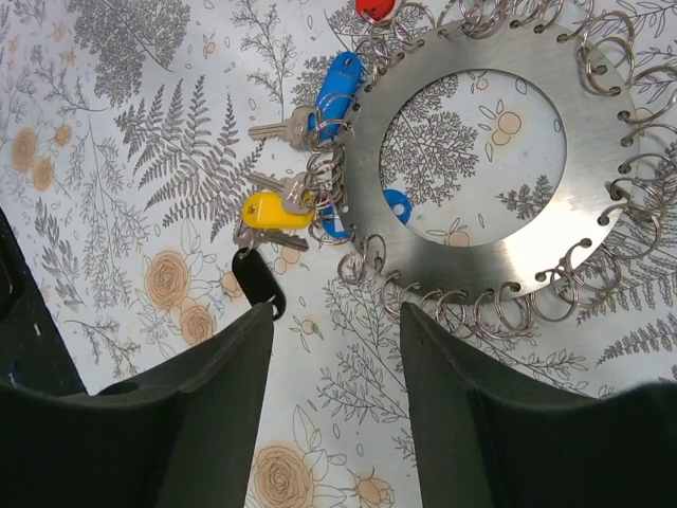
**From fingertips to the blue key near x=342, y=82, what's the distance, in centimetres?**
13.7 centimetres

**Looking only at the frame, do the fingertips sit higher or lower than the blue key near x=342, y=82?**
Lower

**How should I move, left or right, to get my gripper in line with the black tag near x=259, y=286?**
Left

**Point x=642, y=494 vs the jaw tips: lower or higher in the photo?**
Lower

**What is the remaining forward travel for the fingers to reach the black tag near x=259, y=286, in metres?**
0.063 metres

